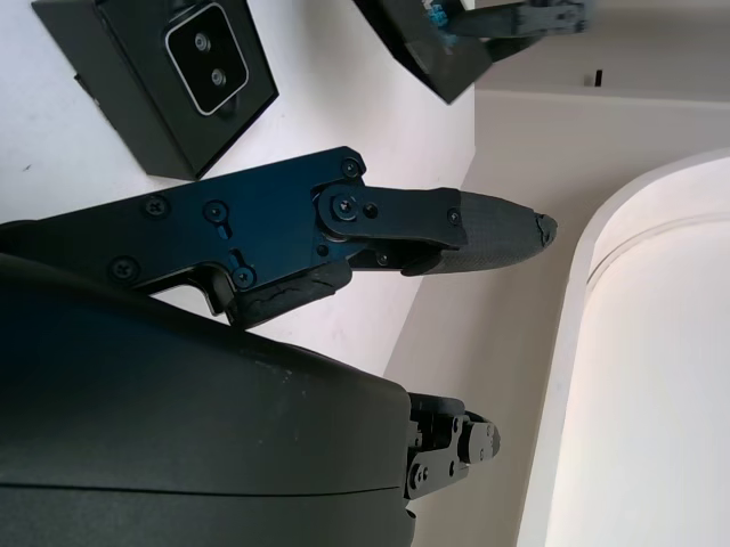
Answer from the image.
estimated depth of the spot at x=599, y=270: 73.5 centimeters
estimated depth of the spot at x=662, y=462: 57.8 centimeters
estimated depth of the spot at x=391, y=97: 54.7 centimeters
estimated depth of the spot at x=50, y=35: 19.1 centimeters
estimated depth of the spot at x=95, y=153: 22.0 centimeters
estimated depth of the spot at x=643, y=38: 101.6 centimeters
